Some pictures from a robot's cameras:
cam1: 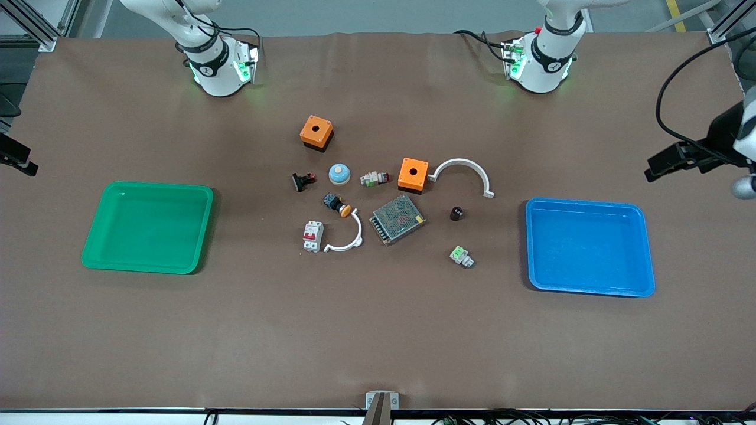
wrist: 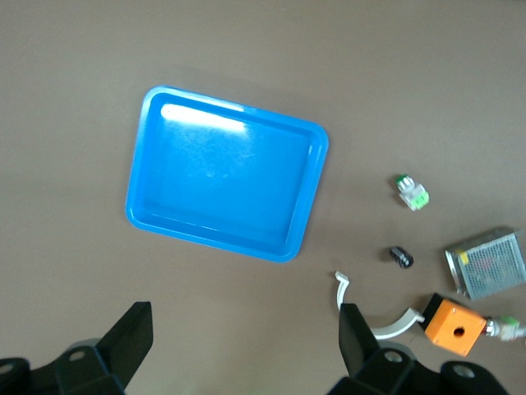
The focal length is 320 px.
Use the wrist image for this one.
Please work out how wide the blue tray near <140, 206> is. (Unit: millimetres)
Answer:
332 millimeters
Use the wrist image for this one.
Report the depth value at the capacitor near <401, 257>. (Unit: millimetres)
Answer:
I'd say 580 millimeters.
